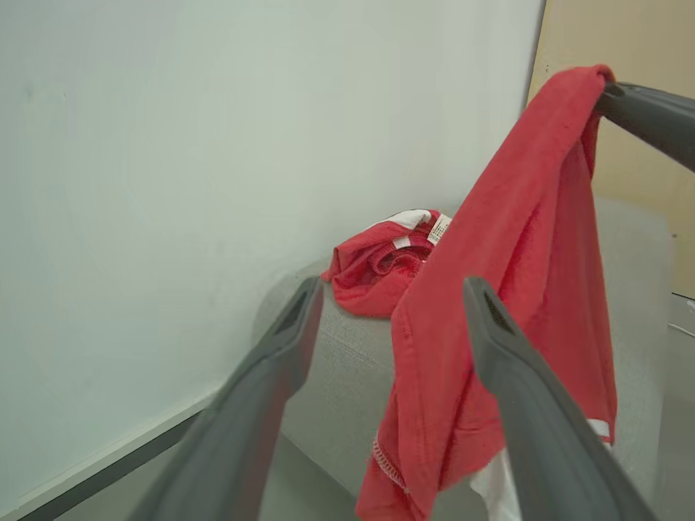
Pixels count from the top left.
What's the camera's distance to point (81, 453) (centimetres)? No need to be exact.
56 centimetres
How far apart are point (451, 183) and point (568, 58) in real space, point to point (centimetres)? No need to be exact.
60 centimetres
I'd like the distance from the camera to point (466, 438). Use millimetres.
179 millimetres
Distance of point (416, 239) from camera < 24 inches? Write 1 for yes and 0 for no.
1
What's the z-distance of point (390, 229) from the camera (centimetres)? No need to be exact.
46 centimetres
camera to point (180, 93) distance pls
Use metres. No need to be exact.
0.52 metres
